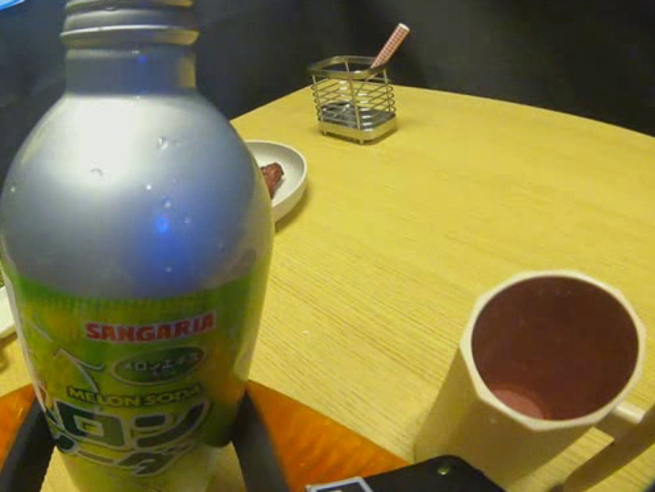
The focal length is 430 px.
Q: please estimate depth for the bottle at (135, 253)
A: The estimated depth of the bottle at (135, 253) from the camera is 69 mm.
Q: Which is the more distant of the desk at (434, 215) and the small plate at (281, 176)?
A: Between the desk at (434, 215) and the small plate at (281, 176), the more distant from the lens is the small plate.
Q: Say which is nearer to the lens: the point at (377, 377) or the point at (120, 372).
A: Looking at the point at (377, 377) and the point at (120, 372), the camera sits closer to the point at (120, 372).
Q: what depth is the point at (111, 406) at
A: The point at (111, 406) has a depth from the camera of 85 mm.
Q: What is the depth value of the point at (227, 431)?
A: In this image, the depth of the point at (227, 431) is roughly 124 mm.
Q: Depth-wise, how much farther is the point at (347, 309) than the point at (177, 189)?
A: From the camera, the point at (347, 309) is more distant than the point at (177, 189) by 236 mm.
Q: Give me the range from the camera to the point at (446, 265).
A: The depth of the point at (446, 265) is 337 mm.
